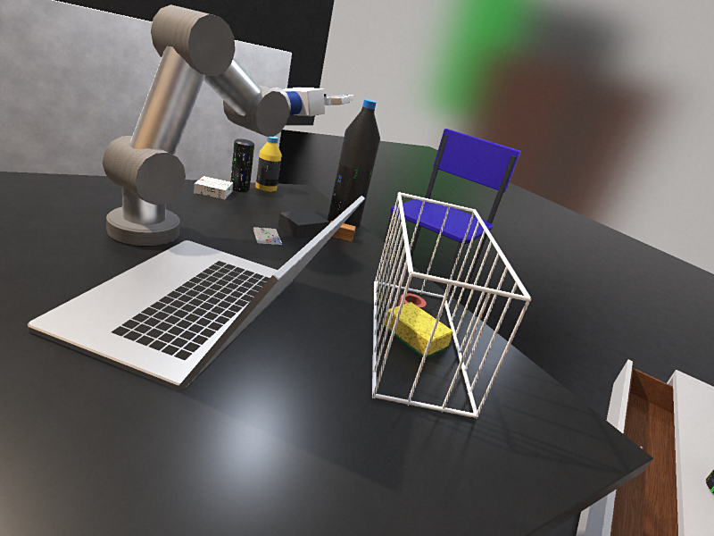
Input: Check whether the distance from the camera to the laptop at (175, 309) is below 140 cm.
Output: yes
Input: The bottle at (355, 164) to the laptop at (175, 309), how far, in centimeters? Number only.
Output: 58
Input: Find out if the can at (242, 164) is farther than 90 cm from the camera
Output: yes
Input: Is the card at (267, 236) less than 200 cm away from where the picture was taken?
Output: yes
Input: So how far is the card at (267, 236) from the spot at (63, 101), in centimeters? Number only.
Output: 79
